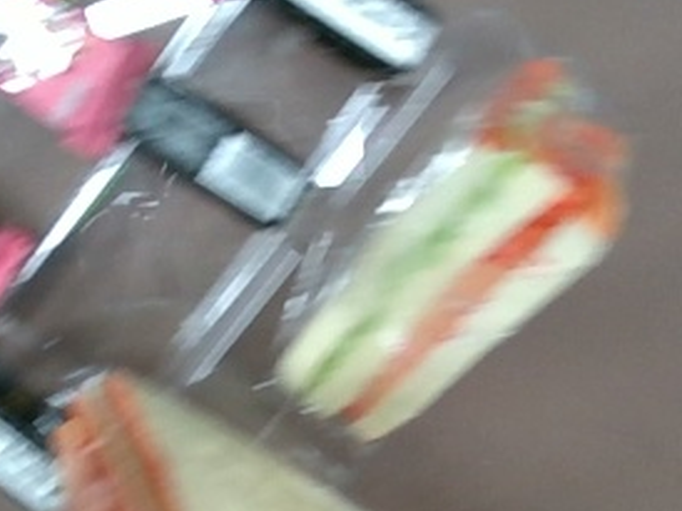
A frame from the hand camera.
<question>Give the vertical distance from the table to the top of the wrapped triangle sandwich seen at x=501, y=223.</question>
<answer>10.1 inches</answer>
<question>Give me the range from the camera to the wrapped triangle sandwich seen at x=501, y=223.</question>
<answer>10.4 inches</answer>
